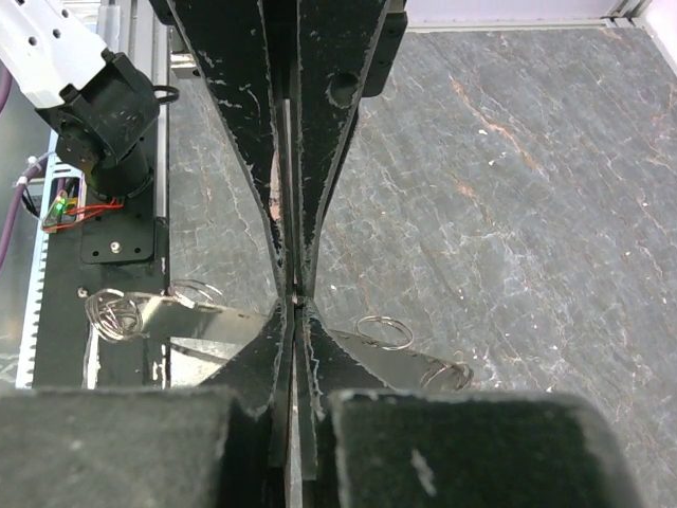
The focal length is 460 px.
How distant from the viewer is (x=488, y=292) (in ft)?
1.591

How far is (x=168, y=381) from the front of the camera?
396 millimetres

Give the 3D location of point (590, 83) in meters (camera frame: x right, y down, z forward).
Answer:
(0.343, -0.234, 0.653)

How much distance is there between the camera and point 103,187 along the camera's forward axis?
43.1 cm

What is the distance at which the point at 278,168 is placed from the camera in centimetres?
12.9

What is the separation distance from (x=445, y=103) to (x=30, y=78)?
46.3cm

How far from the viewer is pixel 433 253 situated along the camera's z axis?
0.496 m

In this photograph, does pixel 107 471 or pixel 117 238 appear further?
pixel 117 238

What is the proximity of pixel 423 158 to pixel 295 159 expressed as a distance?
0.447m

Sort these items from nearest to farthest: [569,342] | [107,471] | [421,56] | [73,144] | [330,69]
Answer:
[107,471] < [330,69] < [73,144] < [569,342] < [421,56]

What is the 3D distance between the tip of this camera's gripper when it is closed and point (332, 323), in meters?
0.300

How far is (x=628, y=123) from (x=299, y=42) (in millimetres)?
661

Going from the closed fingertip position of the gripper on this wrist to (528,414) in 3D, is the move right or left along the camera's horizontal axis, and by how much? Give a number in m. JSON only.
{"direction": "right", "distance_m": 0.028}

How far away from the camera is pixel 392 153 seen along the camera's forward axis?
1.796ft

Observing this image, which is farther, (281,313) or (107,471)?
(281,313)

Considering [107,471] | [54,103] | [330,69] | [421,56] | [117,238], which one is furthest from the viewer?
[421,56]

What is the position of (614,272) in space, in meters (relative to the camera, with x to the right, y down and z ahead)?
(0.297, 0.020, 0.519)

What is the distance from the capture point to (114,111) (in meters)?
0.354

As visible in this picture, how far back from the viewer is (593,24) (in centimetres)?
71.9

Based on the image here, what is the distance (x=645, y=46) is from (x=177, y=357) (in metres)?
0.777

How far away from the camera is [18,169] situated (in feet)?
1.518

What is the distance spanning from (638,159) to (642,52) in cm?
21.0

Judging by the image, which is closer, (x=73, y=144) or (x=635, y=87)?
(x=73, y=144)

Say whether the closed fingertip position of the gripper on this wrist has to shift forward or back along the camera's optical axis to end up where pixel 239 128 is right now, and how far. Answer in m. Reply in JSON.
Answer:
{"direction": "back", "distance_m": 0.029}

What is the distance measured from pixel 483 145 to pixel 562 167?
97 millimetres

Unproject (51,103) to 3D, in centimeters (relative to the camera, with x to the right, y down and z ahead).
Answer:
(-21.9, -11.5, 33.0)

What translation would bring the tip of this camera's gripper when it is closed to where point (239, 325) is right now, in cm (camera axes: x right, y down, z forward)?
(-8.0, 5.1, 28.0)
